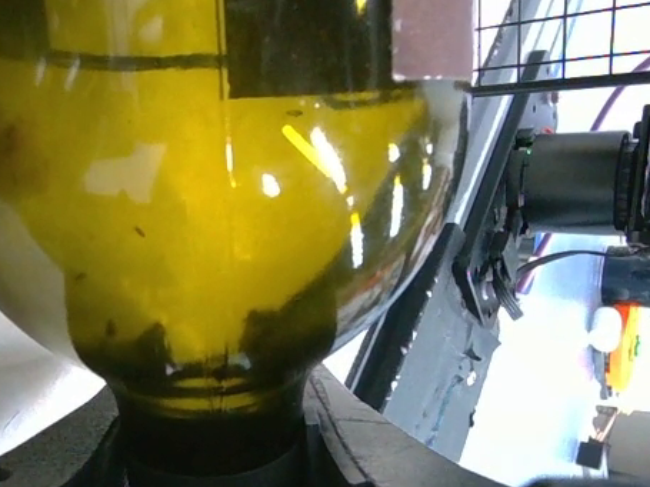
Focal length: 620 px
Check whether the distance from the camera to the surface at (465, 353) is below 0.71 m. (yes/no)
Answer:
Yes.
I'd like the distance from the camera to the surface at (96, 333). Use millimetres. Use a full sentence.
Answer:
The surface at (96, 333) sits 65 mm from the camera.
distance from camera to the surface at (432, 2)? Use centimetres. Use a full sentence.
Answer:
The camera sees the surface at (432, 2) at a depth of 7 cm.
